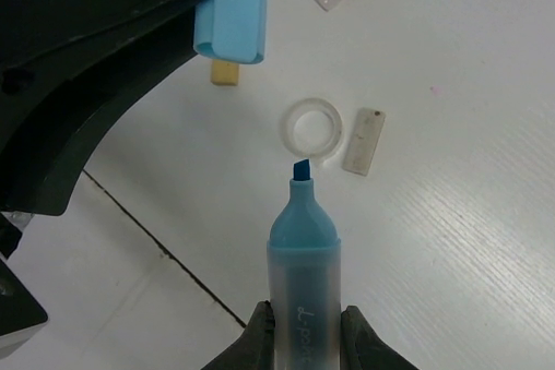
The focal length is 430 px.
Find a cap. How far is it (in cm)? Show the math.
Position in the image: (232, 18)
Endpoints: (194, 19), (264, 22)
Apparent span = sqrt((264 - 194)^2 + (22 - 19)^2) = 70 px
True span ≈ 2.2 cm
Depth = focal length * true span / apparent span = 430 * 2.2 / 70 = 13.5 cm
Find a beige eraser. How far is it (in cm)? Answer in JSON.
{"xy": [363, 155], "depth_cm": 35.4}
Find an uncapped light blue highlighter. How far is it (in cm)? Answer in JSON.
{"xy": [304, 252], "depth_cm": 12.9}
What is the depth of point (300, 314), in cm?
13.5
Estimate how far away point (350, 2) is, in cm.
35.9
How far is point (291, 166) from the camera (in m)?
0.375
